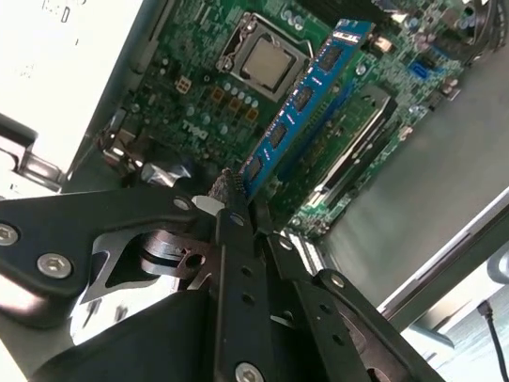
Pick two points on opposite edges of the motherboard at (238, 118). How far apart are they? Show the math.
True size ≈ 28.1 cm
Endpoints: (123, 118), (422, 118)
Apparent size = 422 - 123 = 299 px
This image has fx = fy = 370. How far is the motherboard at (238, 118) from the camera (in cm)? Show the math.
Depth = focal length · true size / apparent size = 370 · 28.1 / 299 = 34.8 cm
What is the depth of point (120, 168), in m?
0.296
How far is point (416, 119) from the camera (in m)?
0.350
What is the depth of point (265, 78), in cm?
32.5
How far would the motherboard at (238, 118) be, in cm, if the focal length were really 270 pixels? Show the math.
Depth = focal length · true size / apparent size = 270 · 28.1 / 299 = 25.4 cm
